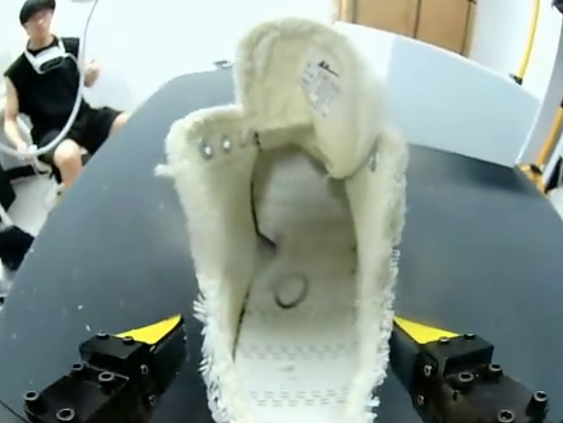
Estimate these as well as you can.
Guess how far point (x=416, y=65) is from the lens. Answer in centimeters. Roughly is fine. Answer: Roughly 26 centimeters from the viewpoint.
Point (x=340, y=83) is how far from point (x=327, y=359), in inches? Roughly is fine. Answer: ~5 inches
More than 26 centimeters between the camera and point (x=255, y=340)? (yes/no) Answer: no
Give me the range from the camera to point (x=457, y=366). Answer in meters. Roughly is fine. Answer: Maybe 0.06 meters.
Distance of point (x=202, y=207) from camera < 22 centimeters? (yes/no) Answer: yes
